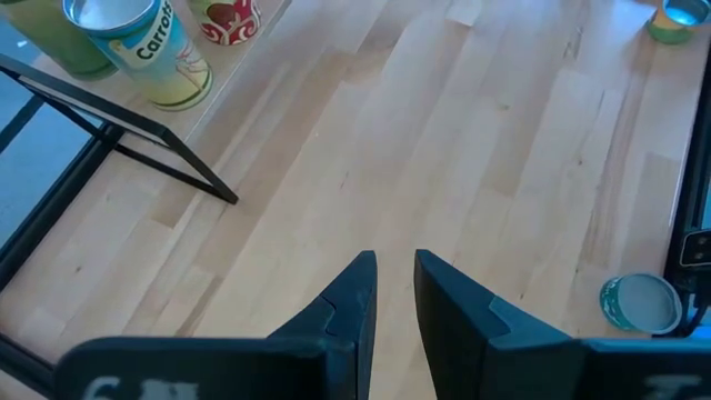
Lining the jaws up with the green-labelled silver-topped can @ (94, 67) requires a translation of 0.26 m left and 0.06 m up.
Projected onto the approach axis, the distance from the fingertips to the green-labelled silver-topped can @ (94, 67) comes to 0.27 m.
The straight-line distance between the gripper tips and the teal can @ (640, 303) is 0.41 m.
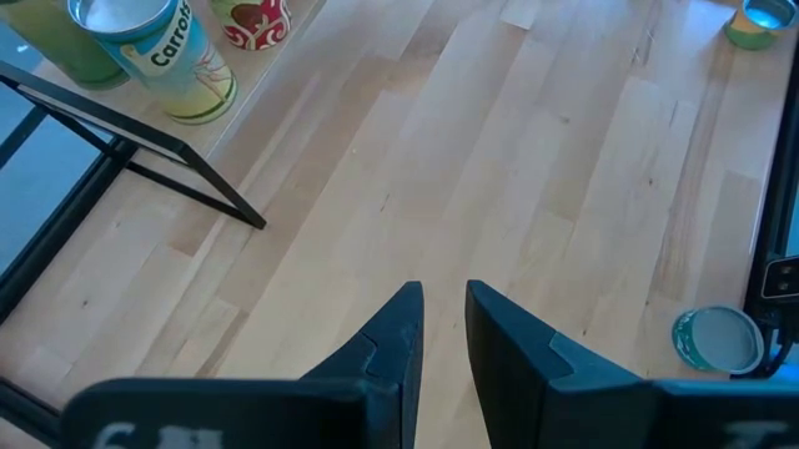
Lining the jaws up with the green-labelled silver-topped can @ (84, 60) requires a translation of 0.27 m left and 0.07 m up.
Projected onto the approach axis, the distance from the fingertips to the green-labelled silver-topped can @ (84, 60) comes to 0.25 m.
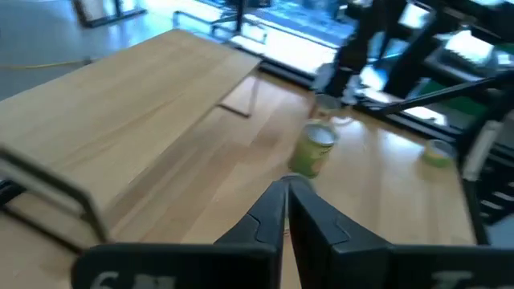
Projected onto the approach axis, the distance from the fingertips to the green can comes to 0.34 m.
